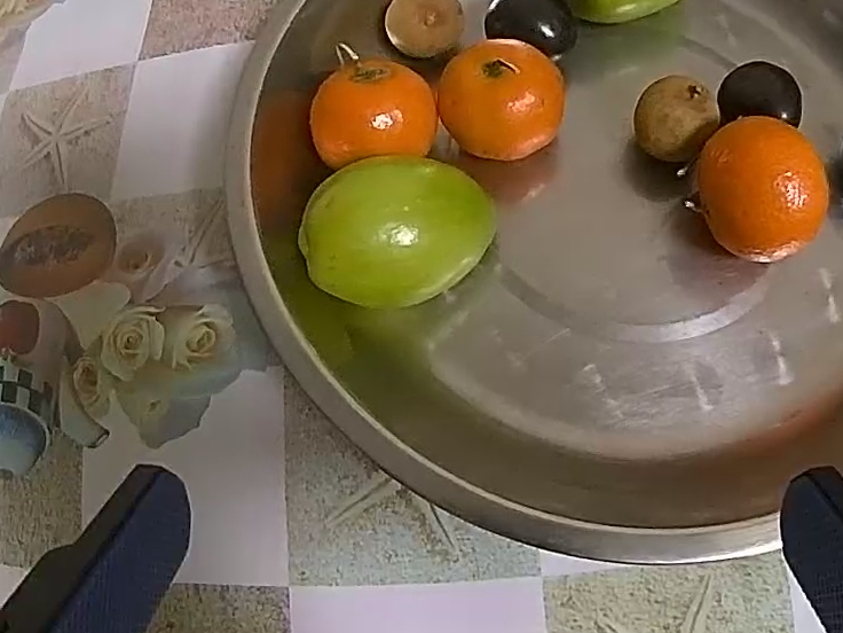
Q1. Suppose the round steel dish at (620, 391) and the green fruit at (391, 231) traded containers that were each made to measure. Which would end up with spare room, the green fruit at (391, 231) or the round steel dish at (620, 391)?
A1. the green fruit

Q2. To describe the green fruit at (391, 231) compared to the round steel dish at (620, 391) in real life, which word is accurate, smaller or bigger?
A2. smaller

